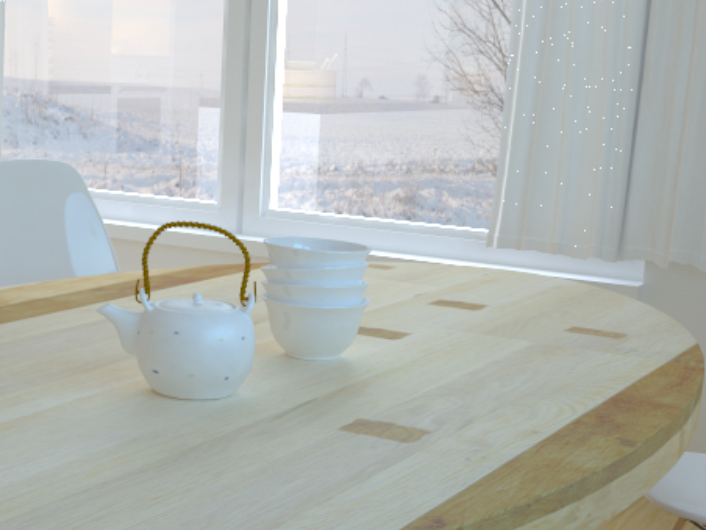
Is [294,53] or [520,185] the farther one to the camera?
[294,53]

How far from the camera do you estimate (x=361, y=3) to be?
4.40 meters

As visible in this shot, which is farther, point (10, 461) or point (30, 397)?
point (30, 397)

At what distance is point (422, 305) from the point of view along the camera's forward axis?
94.7 inches

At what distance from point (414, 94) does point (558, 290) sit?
1.80 meters

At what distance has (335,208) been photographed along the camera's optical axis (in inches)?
178

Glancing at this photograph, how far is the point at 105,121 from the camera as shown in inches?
193

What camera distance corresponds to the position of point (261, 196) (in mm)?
4609

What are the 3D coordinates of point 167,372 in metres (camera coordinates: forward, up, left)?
(1.63, -0.13, 0.22)

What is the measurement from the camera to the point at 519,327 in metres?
2.25

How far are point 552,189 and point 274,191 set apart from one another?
1.04 metres

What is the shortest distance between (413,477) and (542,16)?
2.78m

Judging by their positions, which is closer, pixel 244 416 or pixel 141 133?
pixel 244 416

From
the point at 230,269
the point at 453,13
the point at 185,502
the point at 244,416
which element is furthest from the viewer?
the point at 453,13

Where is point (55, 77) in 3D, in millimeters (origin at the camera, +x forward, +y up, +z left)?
(4974, 687, 1085)

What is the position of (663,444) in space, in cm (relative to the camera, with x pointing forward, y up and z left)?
(168, -21, -36)

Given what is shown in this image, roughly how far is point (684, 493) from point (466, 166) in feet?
6.84

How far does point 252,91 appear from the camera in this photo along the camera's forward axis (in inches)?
180

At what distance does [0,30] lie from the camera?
4911 millimetres

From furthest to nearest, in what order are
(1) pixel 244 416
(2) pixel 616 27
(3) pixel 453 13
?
(3) pixel 453 13, (2) pixel 616 27, (1) pixel 244 416

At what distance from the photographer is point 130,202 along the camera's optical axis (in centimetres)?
486

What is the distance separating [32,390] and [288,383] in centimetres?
33

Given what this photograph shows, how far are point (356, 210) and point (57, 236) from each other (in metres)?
1.64
